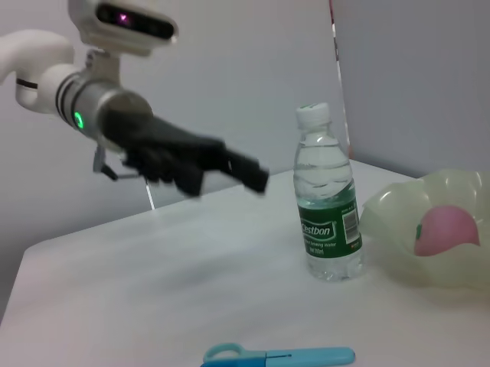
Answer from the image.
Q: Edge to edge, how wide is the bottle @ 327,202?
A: 5.8cm.
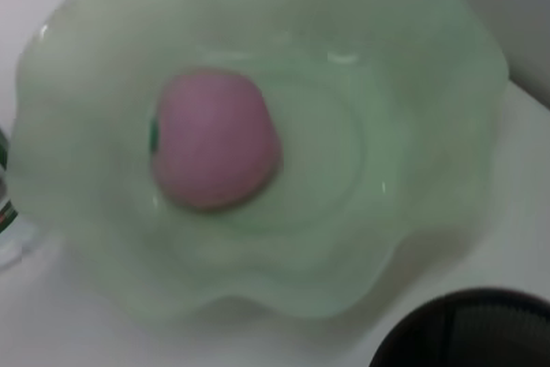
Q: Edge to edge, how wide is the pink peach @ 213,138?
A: 5.7cm.
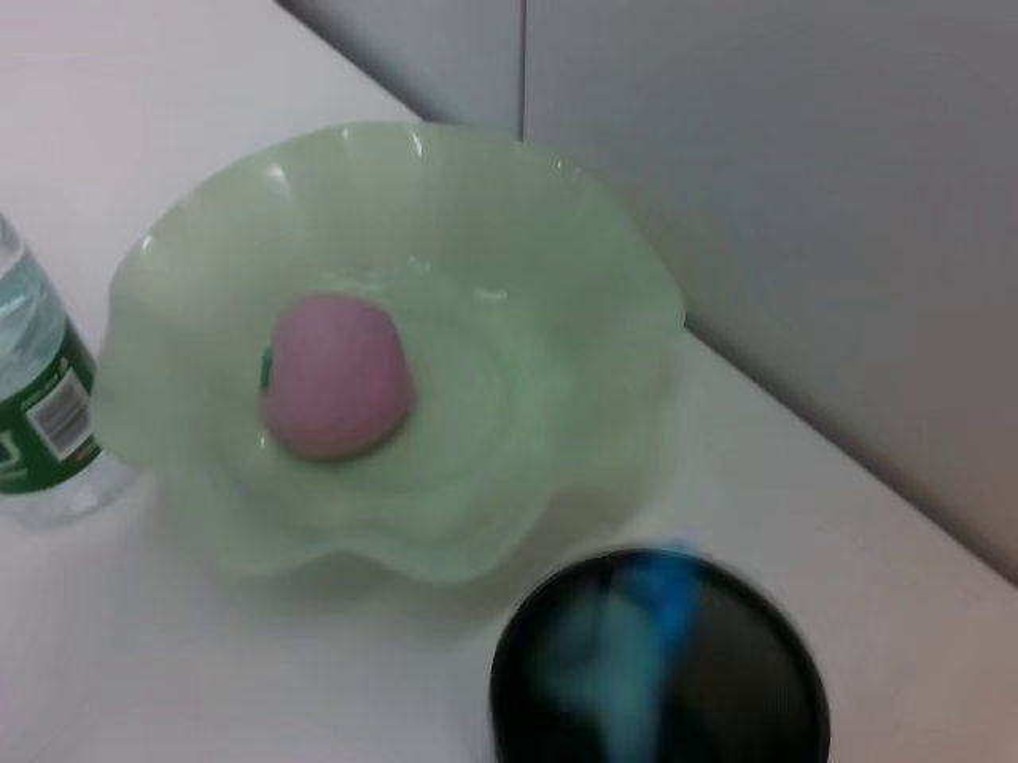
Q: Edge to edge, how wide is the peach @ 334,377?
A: 5.6cm.
